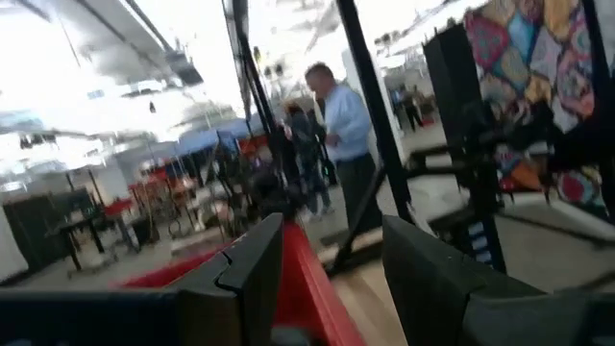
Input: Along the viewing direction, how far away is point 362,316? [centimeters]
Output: About 61.5 cm.
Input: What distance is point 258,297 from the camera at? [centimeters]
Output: About 6.9 cm.
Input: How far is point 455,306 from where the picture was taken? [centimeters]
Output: About 6.3 cm.
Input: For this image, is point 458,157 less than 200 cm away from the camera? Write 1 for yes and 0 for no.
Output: 1
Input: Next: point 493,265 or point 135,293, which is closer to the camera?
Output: Point 135,293.
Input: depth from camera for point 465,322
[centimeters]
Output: About 6.0 cm.
